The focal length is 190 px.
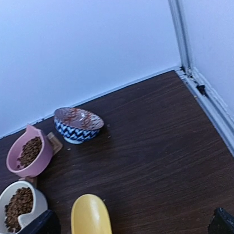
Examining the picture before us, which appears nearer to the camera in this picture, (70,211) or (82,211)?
(82,211)

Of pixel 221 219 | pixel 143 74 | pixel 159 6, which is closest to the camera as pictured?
pixel 221 219

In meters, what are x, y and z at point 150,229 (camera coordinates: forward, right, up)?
(0.262, 0.049, -0.178)

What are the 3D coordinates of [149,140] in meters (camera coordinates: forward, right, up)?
(0.387, 0.066, -0.049)

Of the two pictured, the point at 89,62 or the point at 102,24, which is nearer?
the point at 102,24

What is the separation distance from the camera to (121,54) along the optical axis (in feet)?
1.712

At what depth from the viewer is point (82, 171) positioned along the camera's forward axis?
15.44 inches

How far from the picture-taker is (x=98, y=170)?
38.2 cm

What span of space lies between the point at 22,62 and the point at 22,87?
0.086m

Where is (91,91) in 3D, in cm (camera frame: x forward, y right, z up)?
(58.9, -7.8, 7.8)

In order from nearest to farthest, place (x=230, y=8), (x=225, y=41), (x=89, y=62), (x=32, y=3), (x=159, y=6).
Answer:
(x=230, y=8)
(x=225, y=41)
(x=32, y=3)
(x=159, y=6)
(x=89, y=62)

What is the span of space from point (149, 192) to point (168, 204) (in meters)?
0.042

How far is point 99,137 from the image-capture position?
446mm

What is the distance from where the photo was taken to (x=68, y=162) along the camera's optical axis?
1.394ft

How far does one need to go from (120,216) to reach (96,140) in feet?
0.634

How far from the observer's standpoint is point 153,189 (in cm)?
31.0

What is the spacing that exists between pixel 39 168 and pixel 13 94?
28.8 centimetres

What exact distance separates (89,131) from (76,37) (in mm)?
260

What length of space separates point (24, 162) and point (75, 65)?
29.5cm

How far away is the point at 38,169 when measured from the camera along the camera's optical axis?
0.401 meters

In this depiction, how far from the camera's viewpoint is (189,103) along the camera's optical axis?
41.9 centimetres

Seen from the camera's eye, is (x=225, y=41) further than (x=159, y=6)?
No

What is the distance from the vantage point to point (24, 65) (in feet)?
1.644
